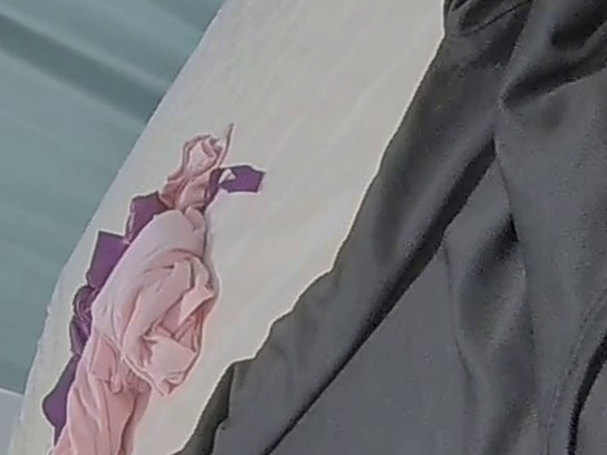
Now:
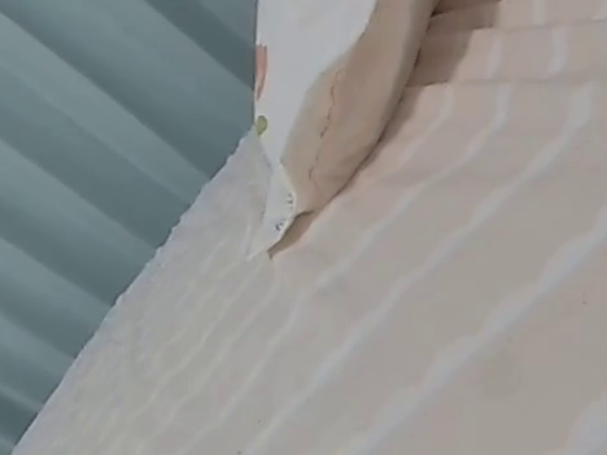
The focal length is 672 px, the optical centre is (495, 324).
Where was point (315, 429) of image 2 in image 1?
out of view
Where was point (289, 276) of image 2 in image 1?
out of view
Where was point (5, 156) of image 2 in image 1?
out of view
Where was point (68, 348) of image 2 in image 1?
[199, 25]
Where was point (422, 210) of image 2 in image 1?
out of view
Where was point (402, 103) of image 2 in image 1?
out of view
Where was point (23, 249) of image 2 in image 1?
out of view
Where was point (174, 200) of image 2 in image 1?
out of view
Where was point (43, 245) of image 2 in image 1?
out of view
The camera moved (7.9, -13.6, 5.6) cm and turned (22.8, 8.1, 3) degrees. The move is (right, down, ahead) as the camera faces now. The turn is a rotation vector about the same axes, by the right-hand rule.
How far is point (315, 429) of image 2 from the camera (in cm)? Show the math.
Match in image 1: out of view, so can't triangulate
Depth ~ 30.3 cm
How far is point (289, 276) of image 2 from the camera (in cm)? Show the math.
Match in image 1: out of view, so can't triangulate
Depth ~ 44.4 cm
